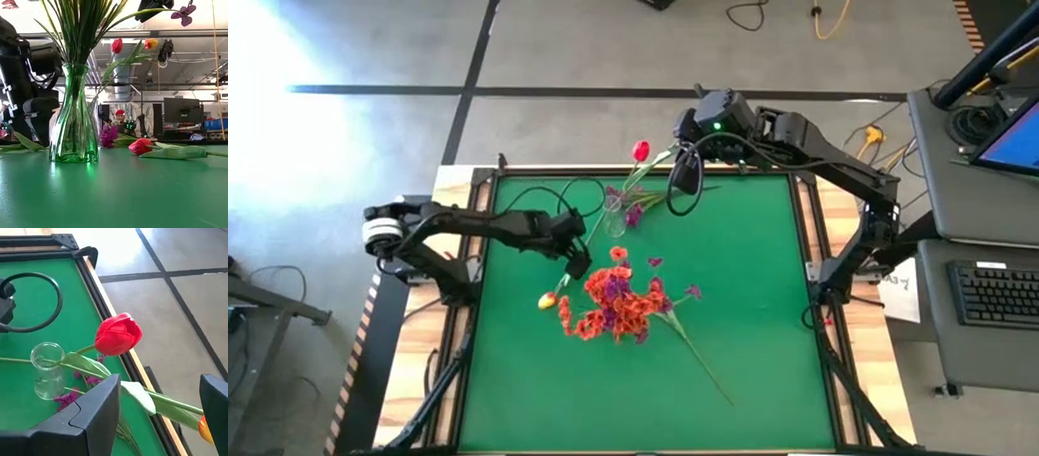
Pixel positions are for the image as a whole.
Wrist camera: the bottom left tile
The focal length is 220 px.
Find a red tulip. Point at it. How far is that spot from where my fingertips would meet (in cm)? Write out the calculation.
Where the fingertips would meet: at (166, 385), depth ~ 10.9 cm
Red tulip: at (119, 335), depth ~ 17.7 cm
Forward = object depth - fingertip depth = 17.7 - 10.9 = 6.8 cm
Right of the fingertips ~ -3.1 cm
Down from the fingertips ~ -2.9 cm
Total distance = sqrt(forward**2 + right**2 + down**2) = sqrt(6.8**2 + (-3.1)**2 + (-2.9)**2) = 8.0 cm
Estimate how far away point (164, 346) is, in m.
1.630
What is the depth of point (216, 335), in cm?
187.8
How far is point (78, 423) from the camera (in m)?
0.060
